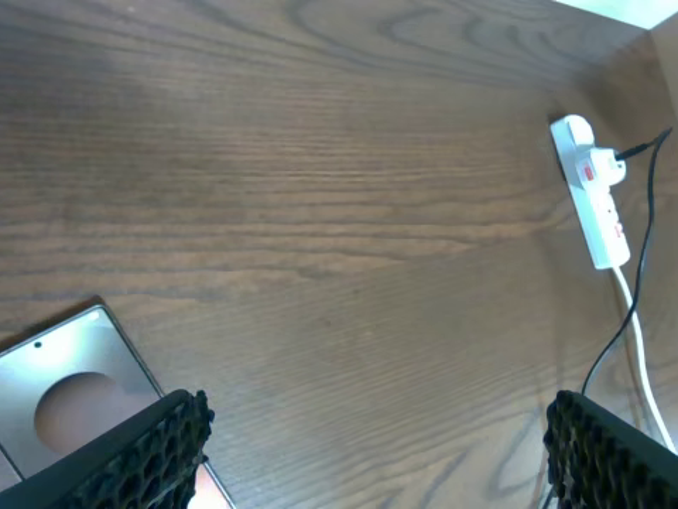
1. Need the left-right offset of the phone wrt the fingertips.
7.4 inches left.
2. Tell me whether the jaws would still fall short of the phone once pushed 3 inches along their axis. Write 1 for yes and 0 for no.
1
